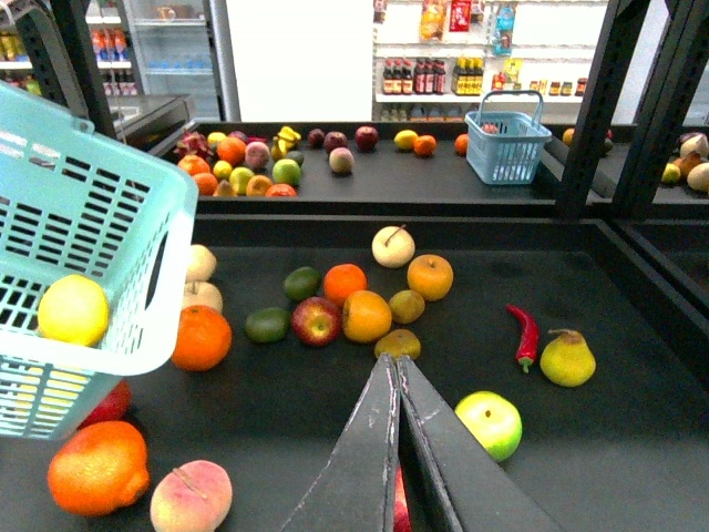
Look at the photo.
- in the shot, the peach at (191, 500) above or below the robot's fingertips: below
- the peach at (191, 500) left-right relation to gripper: left
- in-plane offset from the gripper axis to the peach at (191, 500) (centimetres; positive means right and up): -17.4, -35.1
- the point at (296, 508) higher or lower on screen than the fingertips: lower
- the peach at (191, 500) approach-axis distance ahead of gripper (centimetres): 19.0
